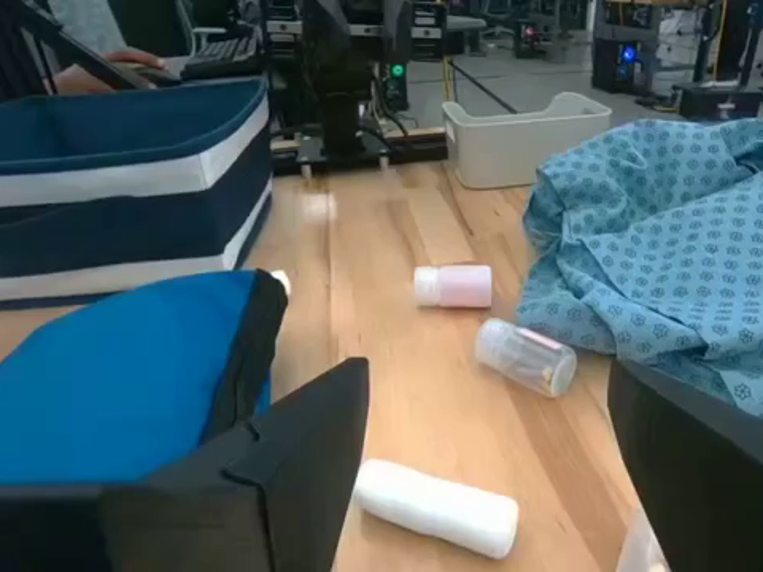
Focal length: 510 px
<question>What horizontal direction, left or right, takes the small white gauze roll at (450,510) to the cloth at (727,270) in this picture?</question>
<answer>right</answer>
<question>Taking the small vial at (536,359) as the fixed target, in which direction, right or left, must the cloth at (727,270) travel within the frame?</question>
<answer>left</answer>
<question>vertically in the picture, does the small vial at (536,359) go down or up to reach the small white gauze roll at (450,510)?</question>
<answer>down</answer>
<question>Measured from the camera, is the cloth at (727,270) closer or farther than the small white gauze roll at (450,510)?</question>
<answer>farther</answer>
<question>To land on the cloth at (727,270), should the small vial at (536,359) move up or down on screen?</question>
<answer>up</answer>
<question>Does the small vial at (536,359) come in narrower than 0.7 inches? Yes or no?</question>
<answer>no</answer>
